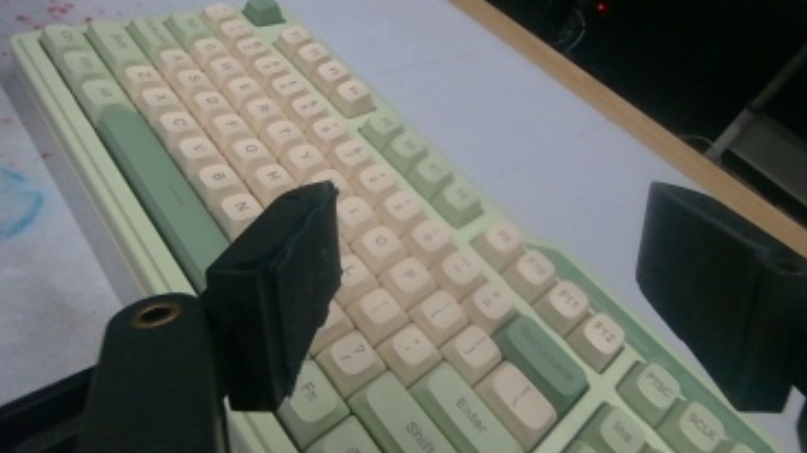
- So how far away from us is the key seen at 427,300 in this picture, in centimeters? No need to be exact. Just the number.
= 18
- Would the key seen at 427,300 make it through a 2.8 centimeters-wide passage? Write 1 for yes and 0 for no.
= 1
